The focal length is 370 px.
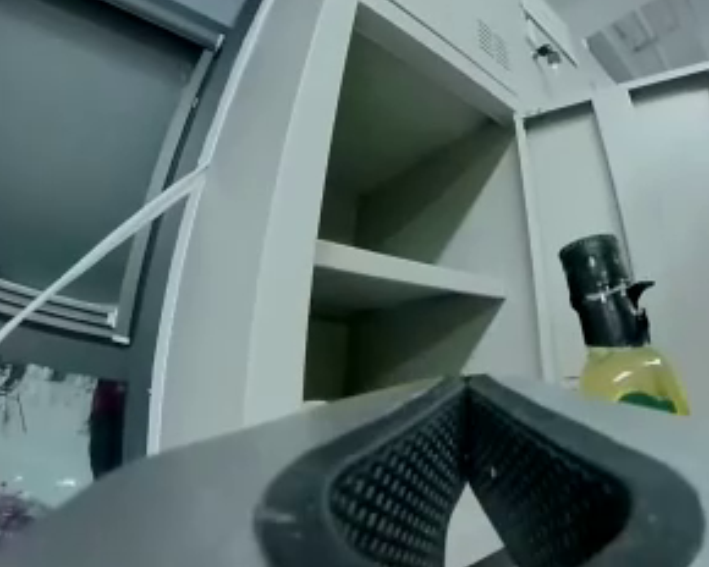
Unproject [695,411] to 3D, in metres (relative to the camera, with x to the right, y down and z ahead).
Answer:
(0.283, 0.133, 0.238)

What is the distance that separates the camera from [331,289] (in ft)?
1.34

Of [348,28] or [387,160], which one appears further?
[387,160]

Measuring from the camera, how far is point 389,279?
329 millimetres

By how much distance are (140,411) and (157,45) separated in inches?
36.08

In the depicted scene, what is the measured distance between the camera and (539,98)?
44.4 cm

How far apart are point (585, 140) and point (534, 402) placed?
0.38 metres

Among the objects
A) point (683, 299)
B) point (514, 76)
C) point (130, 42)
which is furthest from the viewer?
point (130, 42)

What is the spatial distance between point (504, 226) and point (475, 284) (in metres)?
0.10

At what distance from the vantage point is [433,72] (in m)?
0.35

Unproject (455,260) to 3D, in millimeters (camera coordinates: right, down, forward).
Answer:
(136, -29, 487)

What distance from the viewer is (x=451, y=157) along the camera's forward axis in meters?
0.52

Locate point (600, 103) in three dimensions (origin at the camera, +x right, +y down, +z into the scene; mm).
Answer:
(278, -201, 324)

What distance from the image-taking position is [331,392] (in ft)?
2.16

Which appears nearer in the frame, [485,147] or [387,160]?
[485,147]

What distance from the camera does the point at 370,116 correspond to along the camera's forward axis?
1.521 feet

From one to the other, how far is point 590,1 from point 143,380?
7.280 ft

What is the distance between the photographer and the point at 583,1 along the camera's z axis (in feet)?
3.96

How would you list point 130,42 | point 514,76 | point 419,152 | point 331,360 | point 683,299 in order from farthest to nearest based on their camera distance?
point 130,42, point 331,360, point 419,152, point 514,76, point 683,299

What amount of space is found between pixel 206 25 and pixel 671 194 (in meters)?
1.17

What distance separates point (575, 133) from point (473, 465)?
1.319ft

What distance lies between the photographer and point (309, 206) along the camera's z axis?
0.741ft

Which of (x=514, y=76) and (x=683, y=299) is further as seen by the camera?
(x=514, y=76)
